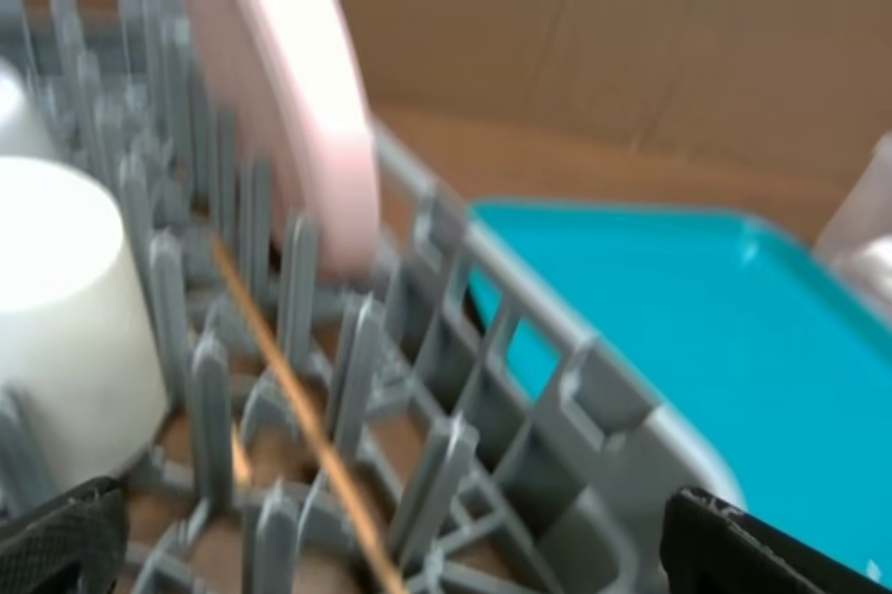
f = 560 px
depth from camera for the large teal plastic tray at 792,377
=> 338 mm
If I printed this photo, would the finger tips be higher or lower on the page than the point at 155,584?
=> higher
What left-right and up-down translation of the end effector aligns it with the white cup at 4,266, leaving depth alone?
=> left: 92 mm and up: 24 mm
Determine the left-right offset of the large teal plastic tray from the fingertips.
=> right: 241 mm
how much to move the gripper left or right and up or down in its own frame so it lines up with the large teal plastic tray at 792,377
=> right: 241 mm and down: 113 mm
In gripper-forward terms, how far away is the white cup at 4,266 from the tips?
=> 51 mm
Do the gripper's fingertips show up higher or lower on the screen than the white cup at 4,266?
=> lower
